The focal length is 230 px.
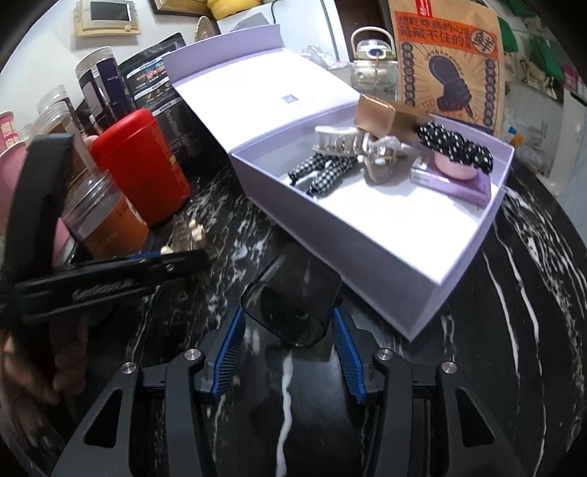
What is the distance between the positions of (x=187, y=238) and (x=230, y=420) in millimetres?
141

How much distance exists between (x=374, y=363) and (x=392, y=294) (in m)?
0.046

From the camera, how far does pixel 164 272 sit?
0.134 m

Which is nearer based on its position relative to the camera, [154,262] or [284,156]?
[154,262]

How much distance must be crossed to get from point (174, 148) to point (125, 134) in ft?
0.426

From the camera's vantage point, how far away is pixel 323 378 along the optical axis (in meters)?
0.115

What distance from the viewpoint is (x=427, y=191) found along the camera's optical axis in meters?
0.190

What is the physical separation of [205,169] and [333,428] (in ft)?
1.309

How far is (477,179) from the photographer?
0.159 metres

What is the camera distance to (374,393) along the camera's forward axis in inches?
2.38

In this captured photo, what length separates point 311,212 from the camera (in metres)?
0.138

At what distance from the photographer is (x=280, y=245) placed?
0.636 feet

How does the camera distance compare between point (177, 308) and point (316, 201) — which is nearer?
point (316, 201)

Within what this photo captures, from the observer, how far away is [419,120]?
180mm

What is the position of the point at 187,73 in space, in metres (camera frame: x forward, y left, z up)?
(0.259, 0.169, 0.294)

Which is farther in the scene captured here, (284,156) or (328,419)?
(284,156)

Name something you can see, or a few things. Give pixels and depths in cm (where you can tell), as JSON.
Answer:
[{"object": "open lilac box", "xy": [371, 257], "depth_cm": 10.7}, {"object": "printed paper bag", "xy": [447, 55]}, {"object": "box lid", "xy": [264, 88], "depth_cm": 25.2}, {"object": "dotted scrunchie", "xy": [455, 146], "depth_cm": 14.1}]

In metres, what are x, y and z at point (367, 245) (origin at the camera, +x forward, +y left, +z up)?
(0.105, -0.038, 0.002)
